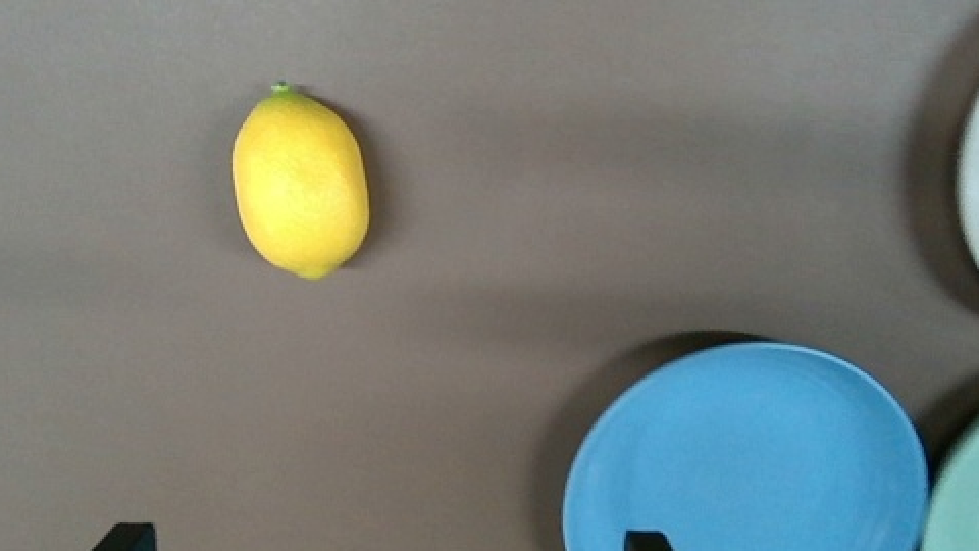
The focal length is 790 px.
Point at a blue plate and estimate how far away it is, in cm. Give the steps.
Position in the image: (776, 466)
Edges: (571, 470), (924, 509)
Span in the image = sqrt((924 - 571)^2 + (509 - 470)^2) = 355 px
Physical span ≈ 19.6 cm
Distance from the camera = focal length * physical span / span in the image = 790 * 19.6 / 355 = 43.6 cm
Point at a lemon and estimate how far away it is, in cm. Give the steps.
Position in the image: (296, 160)
Edges: (287, 85), (312, 278)
Span in the image = sqrt((312 - 287)^2 + (278 - 85)^2) = 195 px
Physical span ≈ 9.2 cm
Distance from the camera = focal length * physical span / span in the image = 790 * 9.2 / 195 = 37.3 cm
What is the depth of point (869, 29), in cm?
38.9
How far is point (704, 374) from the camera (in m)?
0.429
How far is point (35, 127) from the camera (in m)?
0.404
